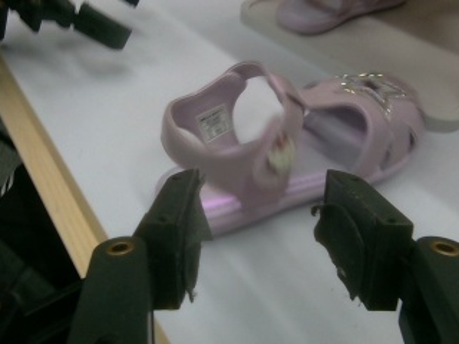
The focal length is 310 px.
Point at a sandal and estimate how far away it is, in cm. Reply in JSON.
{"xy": [349, 126], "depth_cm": 17.6}
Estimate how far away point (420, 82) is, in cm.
24.8
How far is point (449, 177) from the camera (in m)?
0.198
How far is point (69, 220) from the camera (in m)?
0.190
